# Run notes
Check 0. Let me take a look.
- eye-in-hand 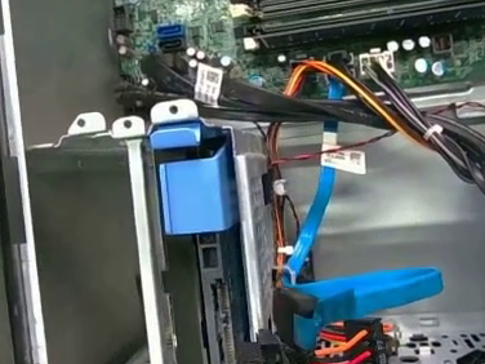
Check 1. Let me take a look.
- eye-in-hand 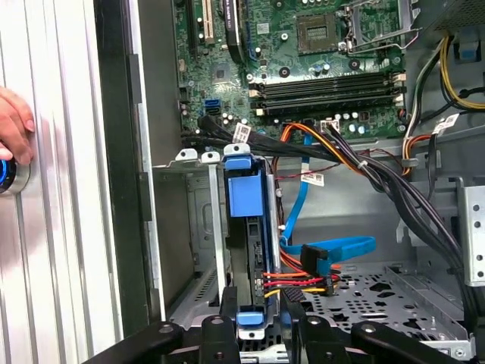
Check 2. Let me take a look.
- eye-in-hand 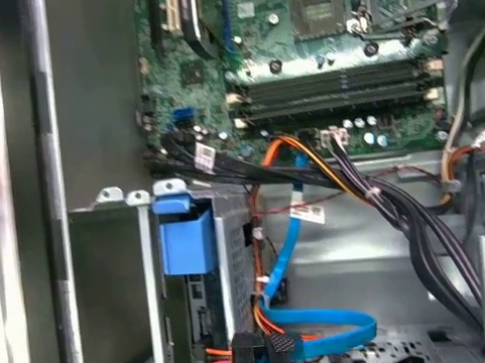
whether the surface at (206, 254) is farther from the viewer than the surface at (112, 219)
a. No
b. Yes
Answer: a.
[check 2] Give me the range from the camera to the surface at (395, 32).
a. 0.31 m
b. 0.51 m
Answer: a.
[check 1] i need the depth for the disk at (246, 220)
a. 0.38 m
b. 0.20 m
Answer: b.
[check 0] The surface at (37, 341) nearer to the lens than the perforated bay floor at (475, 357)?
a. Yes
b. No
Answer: a.
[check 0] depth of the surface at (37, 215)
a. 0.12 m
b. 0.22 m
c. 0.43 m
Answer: b.
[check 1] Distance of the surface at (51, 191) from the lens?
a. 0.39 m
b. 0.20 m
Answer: a.
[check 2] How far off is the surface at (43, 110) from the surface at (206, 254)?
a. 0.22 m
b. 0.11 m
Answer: b.
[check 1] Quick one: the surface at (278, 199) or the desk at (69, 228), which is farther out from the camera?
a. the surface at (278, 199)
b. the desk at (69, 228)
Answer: b.
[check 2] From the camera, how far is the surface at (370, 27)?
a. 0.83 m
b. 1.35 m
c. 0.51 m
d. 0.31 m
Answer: d.
